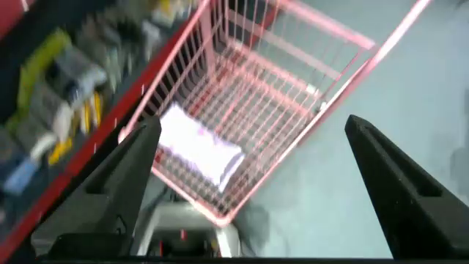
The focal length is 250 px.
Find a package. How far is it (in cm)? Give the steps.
Pixel: (49, 107)
Opposite edges: (33, 92), (69, 127)
Span in pixels = √((69 - 33)² + (127 - 92)²) = 50 px
Physical span ≈ 16.9 cm
Distance from the camera = focal length · physical span / span in pixels = 250 · 16.9 / 50 = 84.5 cm
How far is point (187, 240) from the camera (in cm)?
98.1
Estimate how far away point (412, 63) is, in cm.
120.1
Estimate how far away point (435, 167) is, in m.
1.115
